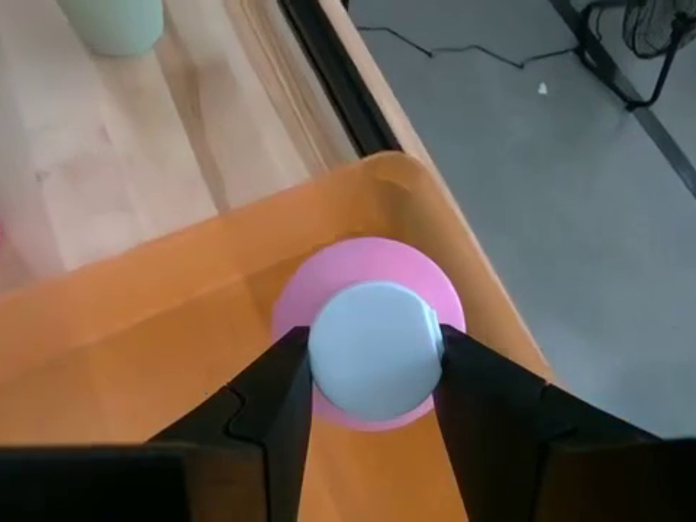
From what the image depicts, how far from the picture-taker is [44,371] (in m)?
0.227

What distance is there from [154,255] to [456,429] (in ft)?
0.496

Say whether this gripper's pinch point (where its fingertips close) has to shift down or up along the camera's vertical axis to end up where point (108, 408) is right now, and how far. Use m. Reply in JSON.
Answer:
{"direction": "down", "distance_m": 0.054}

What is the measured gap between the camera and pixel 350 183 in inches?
8.95

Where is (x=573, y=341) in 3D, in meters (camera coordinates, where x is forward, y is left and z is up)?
(1.215, -0.576, -0.206)

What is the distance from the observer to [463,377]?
82 mm

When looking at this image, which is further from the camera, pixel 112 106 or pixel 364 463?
pixel 112 106

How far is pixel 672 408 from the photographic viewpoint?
1.191 m

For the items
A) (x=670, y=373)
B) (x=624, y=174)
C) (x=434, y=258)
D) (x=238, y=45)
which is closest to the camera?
(x=434, y=258)

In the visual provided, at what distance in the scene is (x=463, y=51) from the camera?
1515 millimetres

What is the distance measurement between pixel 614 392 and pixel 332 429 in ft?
3.872

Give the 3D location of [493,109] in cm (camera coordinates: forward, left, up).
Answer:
(144.8, -44.5, 46.4)

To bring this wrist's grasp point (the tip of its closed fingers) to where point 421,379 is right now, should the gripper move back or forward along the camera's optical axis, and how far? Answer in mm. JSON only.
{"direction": "back", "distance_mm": 18}

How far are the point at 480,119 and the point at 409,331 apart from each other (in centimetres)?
145.9

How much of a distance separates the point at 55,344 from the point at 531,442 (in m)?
0.235

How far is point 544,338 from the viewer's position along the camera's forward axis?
1.206 m

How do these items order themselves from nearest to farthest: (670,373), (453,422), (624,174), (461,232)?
(453,422) < (461,232) < (670,373) < (624,174)

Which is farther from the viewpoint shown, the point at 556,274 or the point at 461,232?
the point at 556,274

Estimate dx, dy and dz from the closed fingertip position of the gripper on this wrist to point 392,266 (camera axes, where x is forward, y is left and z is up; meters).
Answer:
(0.012, -0.004, 0.017)

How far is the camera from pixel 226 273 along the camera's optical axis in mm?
250

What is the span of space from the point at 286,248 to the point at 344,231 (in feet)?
0.119

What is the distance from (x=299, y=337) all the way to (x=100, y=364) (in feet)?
0.599

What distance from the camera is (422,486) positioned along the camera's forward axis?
235 millimetres

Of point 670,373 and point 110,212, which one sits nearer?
point 110,212

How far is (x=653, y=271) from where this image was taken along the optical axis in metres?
1.325

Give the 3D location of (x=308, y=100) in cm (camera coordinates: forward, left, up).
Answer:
(31.0, 2.7, 10.6)

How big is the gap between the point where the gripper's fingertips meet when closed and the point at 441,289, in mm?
22
